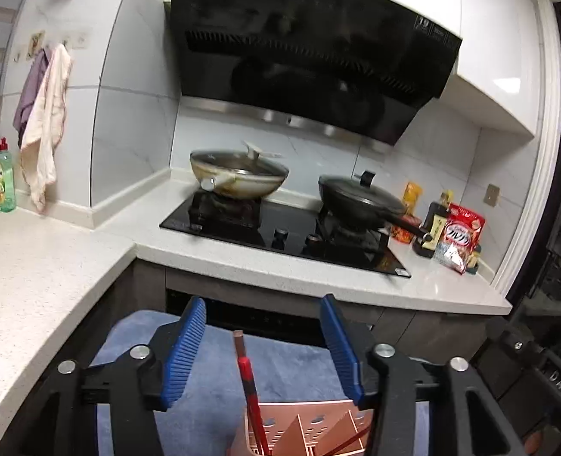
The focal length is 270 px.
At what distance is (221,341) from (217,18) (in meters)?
0.831

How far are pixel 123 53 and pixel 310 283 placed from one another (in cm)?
74.1

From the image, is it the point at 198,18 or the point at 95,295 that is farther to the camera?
the point at 198,18

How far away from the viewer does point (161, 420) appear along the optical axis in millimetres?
265

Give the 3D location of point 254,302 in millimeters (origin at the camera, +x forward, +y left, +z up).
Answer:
(639, 64, -185)

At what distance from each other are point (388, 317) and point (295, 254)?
1.077ft

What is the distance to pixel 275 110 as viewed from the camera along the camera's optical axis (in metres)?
0.935

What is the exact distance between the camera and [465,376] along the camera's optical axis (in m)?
0.059

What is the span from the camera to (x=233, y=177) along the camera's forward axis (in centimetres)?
69.0

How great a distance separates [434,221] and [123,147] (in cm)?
108.8

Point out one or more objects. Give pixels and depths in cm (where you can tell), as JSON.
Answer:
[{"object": "blue mat", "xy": [200, 386], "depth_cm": 34.2}, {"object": "counter", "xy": [24, 261]}, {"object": "red chopstick", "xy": [250, 395], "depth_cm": 17.8}, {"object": "stove", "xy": [286, 237], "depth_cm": 74.5}]

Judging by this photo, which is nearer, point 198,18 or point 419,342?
point 198,18

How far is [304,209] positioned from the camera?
42.98 inches

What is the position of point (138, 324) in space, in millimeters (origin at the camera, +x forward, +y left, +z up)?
(415, 259, -178)

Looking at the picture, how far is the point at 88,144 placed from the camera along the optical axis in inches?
18.69

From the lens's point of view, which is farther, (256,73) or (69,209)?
(256,73)

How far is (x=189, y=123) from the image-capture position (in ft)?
3.302

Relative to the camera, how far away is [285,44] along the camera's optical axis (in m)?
0.664
